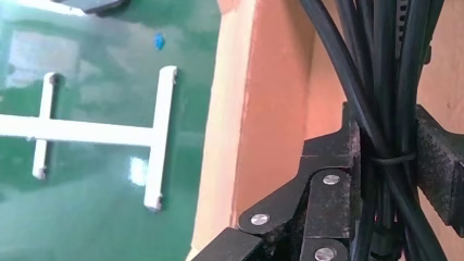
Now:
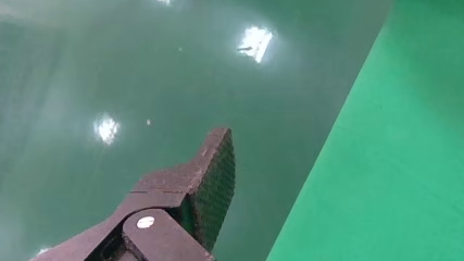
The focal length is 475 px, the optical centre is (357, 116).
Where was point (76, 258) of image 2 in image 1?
on the gripper
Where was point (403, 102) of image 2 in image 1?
out of view
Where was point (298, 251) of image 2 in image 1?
out of view
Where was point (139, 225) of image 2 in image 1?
on the gripper
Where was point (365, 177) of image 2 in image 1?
out of view
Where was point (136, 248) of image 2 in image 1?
on the gripper
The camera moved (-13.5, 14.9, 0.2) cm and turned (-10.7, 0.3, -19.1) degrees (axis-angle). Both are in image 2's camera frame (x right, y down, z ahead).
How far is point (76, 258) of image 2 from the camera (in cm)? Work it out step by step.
Match in image 1: it moves with the camera, so can't triangulate
Depth ~ 9.6 cm
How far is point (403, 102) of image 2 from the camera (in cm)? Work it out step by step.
Match in image 1: out of view, so can't triangulate
Depth ~ 35.1 cm
